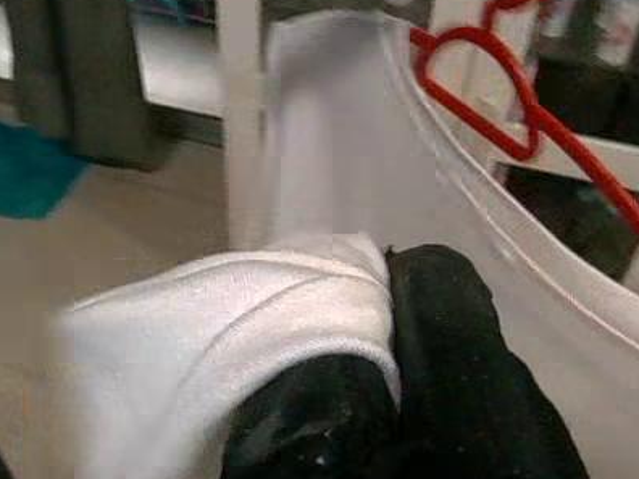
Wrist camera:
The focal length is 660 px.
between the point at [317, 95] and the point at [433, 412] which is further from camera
the point at [317, 95]
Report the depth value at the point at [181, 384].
about 7.5 cm
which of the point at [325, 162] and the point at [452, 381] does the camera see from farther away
the point at [325, 162]
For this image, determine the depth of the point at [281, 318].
about 7.1 cm
